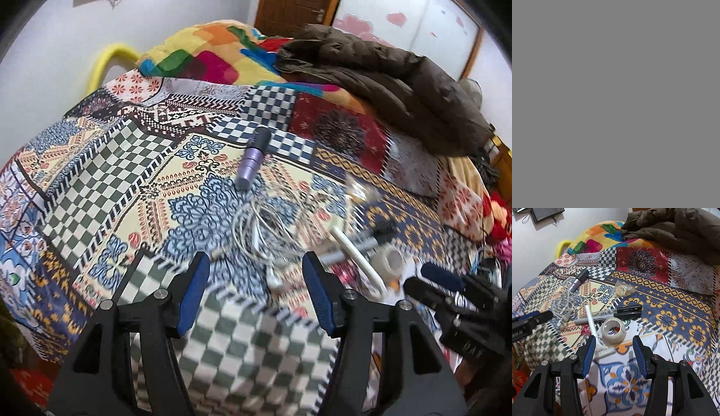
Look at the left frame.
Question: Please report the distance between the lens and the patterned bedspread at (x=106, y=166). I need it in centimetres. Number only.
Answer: 19.8

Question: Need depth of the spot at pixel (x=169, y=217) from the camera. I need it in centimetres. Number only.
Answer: 17.6

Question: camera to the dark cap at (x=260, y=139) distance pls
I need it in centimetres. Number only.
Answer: 22.2

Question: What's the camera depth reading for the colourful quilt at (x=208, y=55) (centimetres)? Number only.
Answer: 39.6

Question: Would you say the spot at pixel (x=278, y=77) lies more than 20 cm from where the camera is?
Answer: Yes

